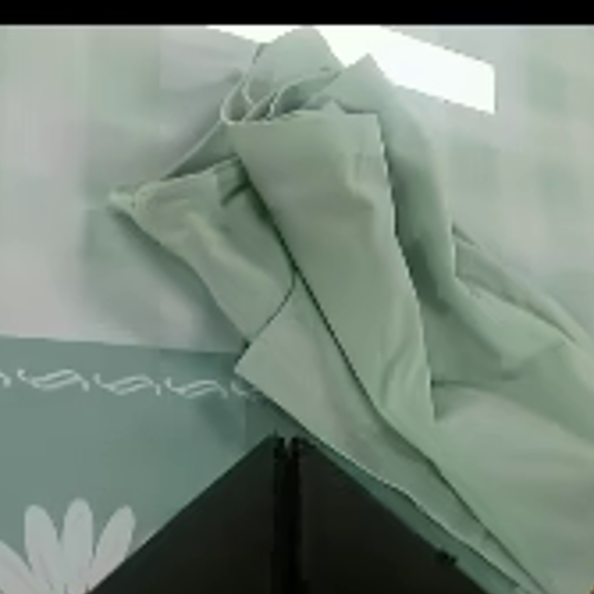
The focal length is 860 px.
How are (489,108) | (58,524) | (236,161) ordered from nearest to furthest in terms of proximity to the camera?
1. (58,524)
2. (236,161)
3. (489,108)

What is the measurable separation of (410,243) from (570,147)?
0.650ft

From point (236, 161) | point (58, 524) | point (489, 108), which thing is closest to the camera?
point (58, 524)

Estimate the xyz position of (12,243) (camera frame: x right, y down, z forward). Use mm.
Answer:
(-128, -24, 387)

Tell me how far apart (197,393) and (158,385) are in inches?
0.79

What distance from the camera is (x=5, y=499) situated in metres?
0.352

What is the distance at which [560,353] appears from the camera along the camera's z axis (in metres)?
0.512

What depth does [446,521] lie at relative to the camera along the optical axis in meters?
0.468

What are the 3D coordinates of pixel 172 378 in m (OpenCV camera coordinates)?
(-0.059, 0.039, 0.407)

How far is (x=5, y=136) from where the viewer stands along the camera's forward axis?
1.313ft

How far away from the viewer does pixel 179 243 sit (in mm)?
428

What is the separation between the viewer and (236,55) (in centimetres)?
48.4

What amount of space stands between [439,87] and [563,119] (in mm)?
114

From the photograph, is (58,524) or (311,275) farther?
(311,275)

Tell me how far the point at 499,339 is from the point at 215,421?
18.1 cm

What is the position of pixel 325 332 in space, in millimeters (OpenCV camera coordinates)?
(15, 19, 460)

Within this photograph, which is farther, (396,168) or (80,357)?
(396,168)

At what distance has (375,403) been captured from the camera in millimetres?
448

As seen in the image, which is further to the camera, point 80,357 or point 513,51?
point 513,51

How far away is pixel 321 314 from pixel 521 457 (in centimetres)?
14.7

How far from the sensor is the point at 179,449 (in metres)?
0.398

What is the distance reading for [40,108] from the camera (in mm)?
414
